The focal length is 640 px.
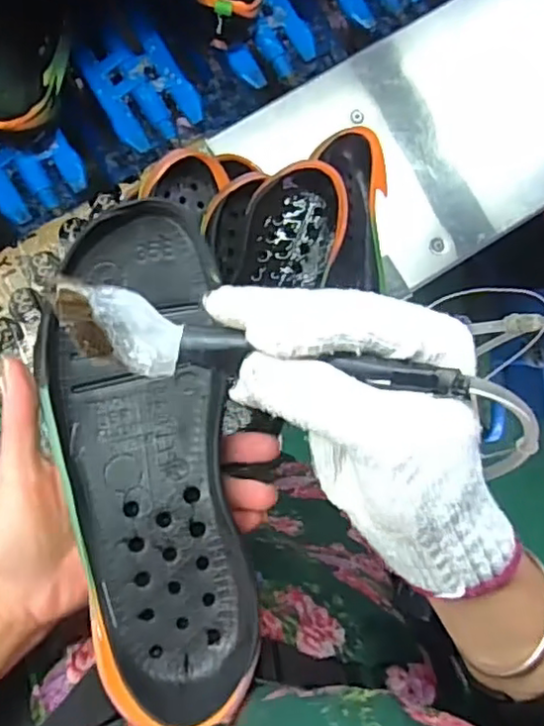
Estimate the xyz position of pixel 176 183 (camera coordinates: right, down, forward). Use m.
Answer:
(-0.083, -0.157, 0.545)

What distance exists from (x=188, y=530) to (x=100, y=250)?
0.491ft

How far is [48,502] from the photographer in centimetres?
33.3

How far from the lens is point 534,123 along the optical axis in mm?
1303

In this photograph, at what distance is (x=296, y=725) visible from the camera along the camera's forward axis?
0.259m

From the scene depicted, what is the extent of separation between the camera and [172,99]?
2.155 feet

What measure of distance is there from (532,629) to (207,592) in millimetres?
153

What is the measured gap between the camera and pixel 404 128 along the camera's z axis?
3.592 feet

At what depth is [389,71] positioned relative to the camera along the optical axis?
1066 mm

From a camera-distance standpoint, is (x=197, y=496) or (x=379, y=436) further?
(x=197, y=496)

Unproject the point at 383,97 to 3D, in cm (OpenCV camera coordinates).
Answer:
(19.7, -46.9, 109.0)

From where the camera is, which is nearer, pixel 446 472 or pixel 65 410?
pixel 446 472

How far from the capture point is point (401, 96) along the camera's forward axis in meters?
1.084

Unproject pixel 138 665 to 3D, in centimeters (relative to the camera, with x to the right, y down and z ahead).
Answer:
(-6.3, 14.2, 31.9)

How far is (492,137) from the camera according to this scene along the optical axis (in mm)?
1385

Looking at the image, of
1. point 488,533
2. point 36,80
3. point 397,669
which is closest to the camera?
point 488,533

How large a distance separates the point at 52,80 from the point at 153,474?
438 millimetres

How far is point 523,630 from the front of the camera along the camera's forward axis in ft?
0.992

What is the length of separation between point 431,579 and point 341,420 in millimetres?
93

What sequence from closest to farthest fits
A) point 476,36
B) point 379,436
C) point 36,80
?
point 379,436
point 36,80
point 476,36

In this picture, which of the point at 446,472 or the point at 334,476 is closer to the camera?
the point at 446,472

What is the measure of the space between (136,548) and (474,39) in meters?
1.333

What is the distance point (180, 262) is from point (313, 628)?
0.224m
